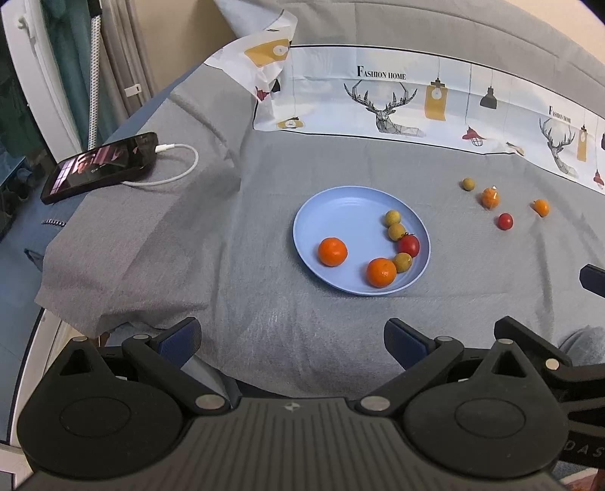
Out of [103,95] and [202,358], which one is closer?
[202,358]

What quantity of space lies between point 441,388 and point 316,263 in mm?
310

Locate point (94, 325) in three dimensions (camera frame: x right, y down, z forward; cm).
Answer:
(-17.1, 6.1, 18.9)

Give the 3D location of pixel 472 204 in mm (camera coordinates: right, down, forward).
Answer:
(334, -90, 449)

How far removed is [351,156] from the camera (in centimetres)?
53.2

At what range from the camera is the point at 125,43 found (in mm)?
580

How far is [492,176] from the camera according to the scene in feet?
1.633

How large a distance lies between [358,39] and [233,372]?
28.68 inches

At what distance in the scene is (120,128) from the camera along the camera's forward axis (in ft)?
1.114

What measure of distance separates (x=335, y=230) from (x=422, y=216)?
158 mm

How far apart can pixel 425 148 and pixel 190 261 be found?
543 millimetres

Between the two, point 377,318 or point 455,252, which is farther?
point 455,252

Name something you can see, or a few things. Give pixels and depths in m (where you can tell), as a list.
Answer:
- blue plate (340,204): 0.434 m
- small orange (541,207)
- red tomato (505,221): 0.402 m
- yellow-green fruit (468,184): 0.464 m
- phone (100,166): 0.254 m
- white charging cable (166,148)

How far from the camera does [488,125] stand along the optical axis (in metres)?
0.595

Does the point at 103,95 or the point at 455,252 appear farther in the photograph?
the point at 103,95

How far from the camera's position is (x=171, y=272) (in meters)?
0.263

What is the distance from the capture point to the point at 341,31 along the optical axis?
0.515 m

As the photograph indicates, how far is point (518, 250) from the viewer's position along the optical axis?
380mm
